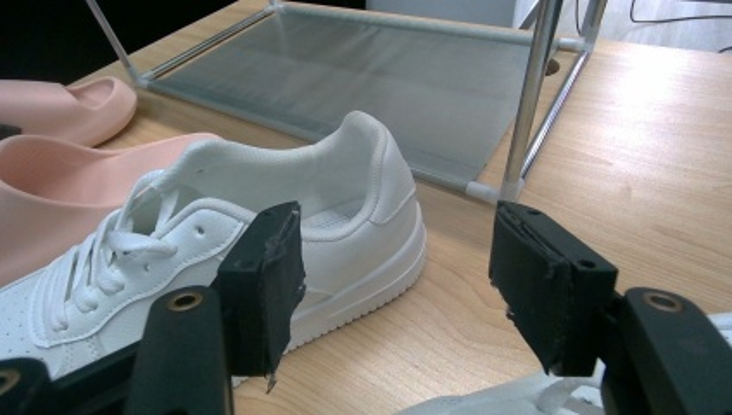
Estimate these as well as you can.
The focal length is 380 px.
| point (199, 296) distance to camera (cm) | 7 |
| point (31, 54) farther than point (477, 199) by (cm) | 48 |
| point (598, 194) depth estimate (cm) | 27 |
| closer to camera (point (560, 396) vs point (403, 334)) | point (560, 396) |
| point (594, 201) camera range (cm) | 27 |
